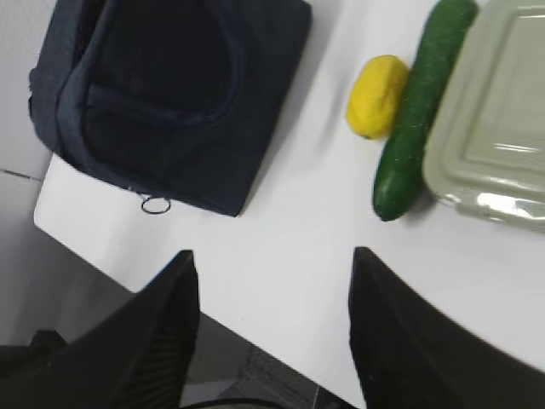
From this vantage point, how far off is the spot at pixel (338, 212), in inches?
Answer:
14.4in
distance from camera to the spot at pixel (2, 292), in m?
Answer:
0.818m
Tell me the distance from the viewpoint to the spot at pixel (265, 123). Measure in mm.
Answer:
418mm
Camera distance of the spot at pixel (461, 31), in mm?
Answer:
298mm
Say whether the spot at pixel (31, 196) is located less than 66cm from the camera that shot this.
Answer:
No
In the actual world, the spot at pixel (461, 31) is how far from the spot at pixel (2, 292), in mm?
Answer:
897mm
